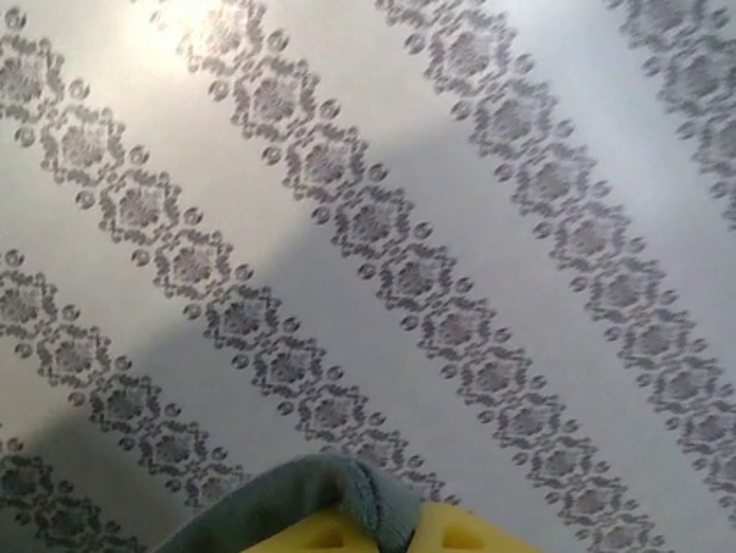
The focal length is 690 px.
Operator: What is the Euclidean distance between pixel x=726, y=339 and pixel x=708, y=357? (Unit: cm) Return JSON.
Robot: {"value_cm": 2.2}
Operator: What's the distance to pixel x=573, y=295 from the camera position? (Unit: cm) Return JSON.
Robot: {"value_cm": 57.9}
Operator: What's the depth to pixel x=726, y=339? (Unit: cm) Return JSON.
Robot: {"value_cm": 60.1}
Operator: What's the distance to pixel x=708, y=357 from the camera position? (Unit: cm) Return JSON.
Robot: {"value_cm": 60.7}
